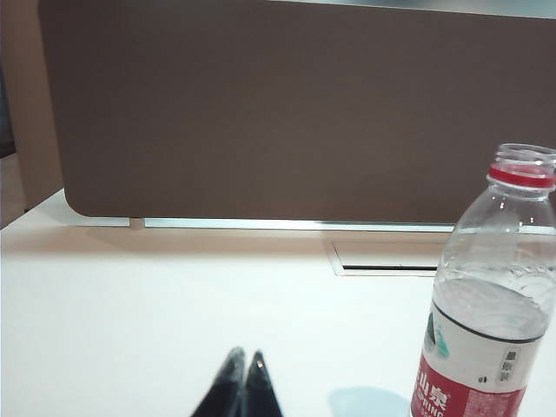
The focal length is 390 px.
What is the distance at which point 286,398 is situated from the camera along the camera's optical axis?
32.8 centimetres

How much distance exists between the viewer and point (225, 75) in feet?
1.796

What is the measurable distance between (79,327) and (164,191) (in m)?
0.258

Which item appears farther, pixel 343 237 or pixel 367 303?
pixel 343 237

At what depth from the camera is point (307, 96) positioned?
56.7cm

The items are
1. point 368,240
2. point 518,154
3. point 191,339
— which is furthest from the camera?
point 368,240

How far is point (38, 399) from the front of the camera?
31.5cm

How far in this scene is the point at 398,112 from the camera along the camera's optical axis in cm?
58.7

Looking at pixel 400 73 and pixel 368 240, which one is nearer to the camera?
pixel 400 73

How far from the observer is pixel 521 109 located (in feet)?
1.967

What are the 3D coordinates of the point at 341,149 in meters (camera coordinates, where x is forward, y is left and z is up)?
(0.605, -0.087, 0.092)

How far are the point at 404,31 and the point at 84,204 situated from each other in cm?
53.3

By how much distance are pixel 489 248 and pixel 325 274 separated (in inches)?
12.88

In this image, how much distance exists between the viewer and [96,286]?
1.556 feet

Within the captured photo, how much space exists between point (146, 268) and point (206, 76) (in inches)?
10.74

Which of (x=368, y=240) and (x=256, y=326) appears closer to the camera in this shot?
(x=256, y=326)

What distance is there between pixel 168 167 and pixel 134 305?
23.1cm

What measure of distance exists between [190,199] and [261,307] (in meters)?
0.248

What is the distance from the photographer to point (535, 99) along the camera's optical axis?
59.4 centimetres

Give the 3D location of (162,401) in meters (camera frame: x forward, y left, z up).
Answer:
(0.320, 0.099, -0.155)

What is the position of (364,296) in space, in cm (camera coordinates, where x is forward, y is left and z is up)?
(48.2, -9.7, -10.7)

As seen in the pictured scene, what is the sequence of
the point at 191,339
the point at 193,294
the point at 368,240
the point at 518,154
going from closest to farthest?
the point at 518,154
the point at 191,339
the point at 193,294
the point at 368,240

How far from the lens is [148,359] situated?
1.195 feet
